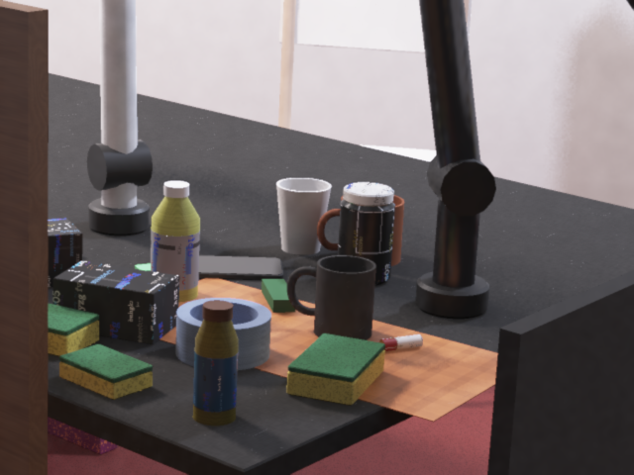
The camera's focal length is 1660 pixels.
What distance is the box near column 121, row 299 from the camera at (feet)? Answer: 6.1
If I'm looking through this camera, how far away is the phone near column 240, row 267 (feet)? Answer: 7.0
camera to pixel column 260, row 229 longer than camera to the mug near column 339, row 296? Answer: yes
I'd like the distance from the camera to pixel column 92, row 154. I need it in feet. Answer: 7.4
